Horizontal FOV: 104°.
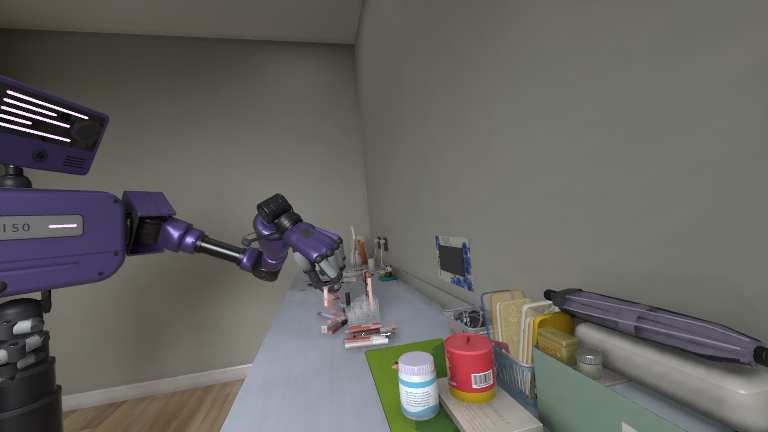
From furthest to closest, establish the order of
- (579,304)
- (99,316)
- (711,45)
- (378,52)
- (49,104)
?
(99,316)
(378,52)
(49,104)
(579,304)
(711,45)

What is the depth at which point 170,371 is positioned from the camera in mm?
2163

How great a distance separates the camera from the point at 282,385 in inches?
24.17

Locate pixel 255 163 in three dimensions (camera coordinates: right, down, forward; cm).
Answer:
(-99.9, -40.8, 234.3)

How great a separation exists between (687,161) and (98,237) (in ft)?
5.01

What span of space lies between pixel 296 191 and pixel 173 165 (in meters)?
0.89

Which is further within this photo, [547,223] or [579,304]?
[547,223]

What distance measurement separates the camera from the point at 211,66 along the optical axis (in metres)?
2.30

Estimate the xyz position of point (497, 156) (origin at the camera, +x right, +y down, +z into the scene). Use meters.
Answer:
(0.264, -0.139, 0.702)

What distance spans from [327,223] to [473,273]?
174.2 cm

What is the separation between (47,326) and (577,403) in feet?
9.95

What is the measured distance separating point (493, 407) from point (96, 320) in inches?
107.38

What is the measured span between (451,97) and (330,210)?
5.590 feet

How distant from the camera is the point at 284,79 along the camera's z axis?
7.926ft

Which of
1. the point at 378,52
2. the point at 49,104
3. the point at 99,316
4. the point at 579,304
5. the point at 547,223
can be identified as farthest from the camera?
the point at 99,316

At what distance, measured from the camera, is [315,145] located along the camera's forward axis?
2.45 m

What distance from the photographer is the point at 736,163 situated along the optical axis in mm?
307

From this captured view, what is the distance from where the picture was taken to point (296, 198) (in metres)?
2.40

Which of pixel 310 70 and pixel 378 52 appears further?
pixel 310 70

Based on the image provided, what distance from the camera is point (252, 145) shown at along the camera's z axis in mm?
2344

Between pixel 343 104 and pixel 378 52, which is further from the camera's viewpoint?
pixel 343 104

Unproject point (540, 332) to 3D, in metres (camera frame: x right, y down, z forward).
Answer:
(0.226, 0.168, 0.435)

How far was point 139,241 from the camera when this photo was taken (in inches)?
47.90
